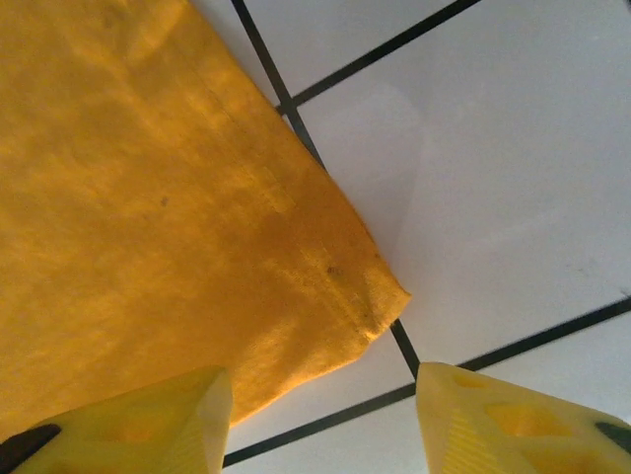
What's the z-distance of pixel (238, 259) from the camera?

The camera's distance to pixel (238, 259) comes out to 5.2 in.

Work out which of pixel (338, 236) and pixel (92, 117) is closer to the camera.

Of the two, pixel (338, 236) and pixel (92, 117), the one nearest the camera is pixel (338, 236).

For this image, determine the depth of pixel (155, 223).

Relative to the camera, pixel (155, 223) sits at a depth of 5.5 in.

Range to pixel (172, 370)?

Along the camera's viewing axis, pixel (172, 370) is 5.5 in out.

